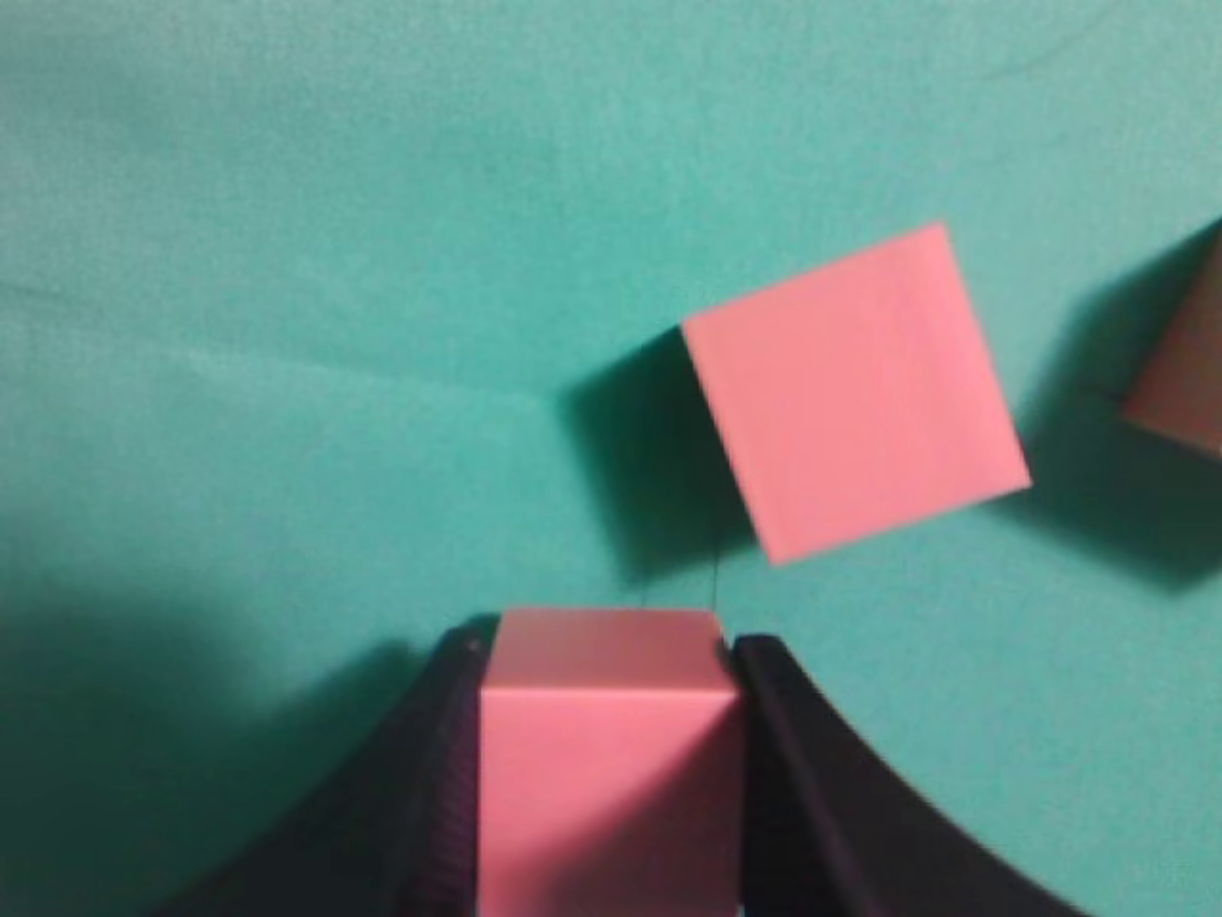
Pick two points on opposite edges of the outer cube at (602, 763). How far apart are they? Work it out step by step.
True size ≈ 2.9 cm
Endpoints: (482, 763), (743, 763)
Size in the image = 743 - 482 = 261 px
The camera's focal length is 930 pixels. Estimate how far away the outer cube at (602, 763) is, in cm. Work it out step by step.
Depth = focal length * true size / size in the image = 930 * 2.9 / 261 = 10.3 cm
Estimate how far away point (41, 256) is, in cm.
14.8
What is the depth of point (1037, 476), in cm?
13.1
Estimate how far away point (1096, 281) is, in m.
0.125
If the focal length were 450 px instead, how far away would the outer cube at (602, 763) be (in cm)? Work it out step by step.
Depth = focal length * true size / size in the image = 450 * 2.9 / 261 = 5.0 cm
